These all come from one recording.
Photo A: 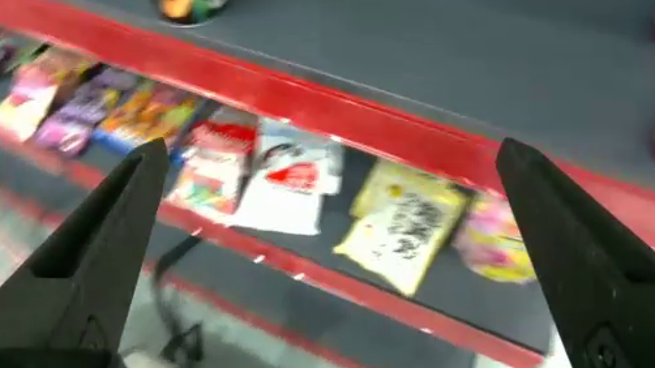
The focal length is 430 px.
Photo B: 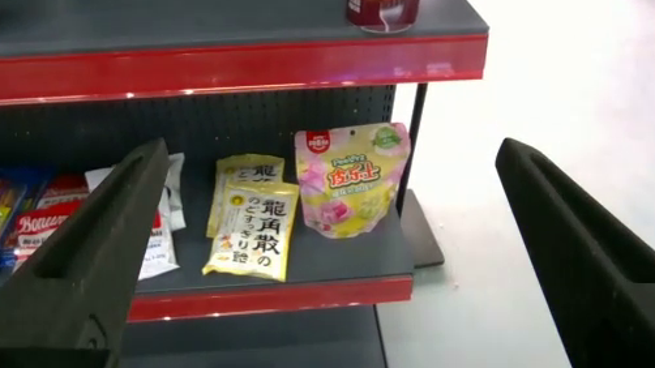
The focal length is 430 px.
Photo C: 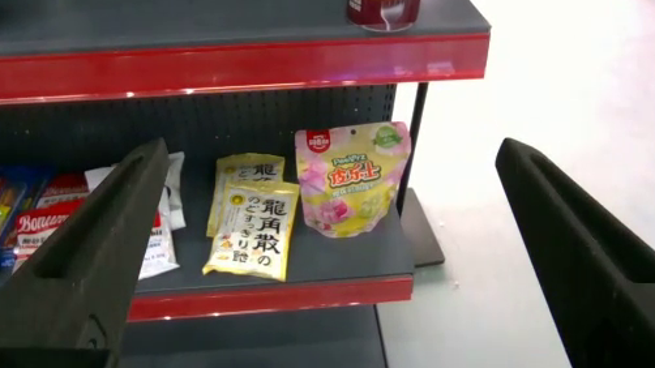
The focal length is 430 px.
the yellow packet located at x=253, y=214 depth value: 760 mm.
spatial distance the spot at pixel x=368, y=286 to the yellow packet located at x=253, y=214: 229 mm.
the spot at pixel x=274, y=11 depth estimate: 410 mm.
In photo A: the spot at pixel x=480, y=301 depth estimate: 694 mm.
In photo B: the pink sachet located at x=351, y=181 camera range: 693 mm.
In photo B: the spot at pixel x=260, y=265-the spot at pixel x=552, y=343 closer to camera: The spot at pixel x=260, y=265.
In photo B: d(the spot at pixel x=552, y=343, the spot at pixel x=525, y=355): 95 mm.
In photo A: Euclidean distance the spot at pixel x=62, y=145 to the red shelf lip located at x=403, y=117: 734 mm.
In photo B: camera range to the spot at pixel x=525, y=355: 1301 mm.
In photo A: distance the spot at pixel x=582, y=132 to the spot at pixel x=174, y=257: 1025 mm.
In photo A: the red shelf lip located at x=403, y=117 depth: 317 mm.
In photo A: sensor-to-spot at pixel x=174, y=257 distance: 1125 mm.
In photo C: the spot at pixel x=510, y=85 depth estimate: 2204 mm.
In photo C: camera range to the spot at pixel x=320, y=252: 746 mm.
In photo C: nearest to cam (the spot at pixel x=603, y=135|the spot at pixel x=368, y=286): The spot at pixel x=368, y=286.
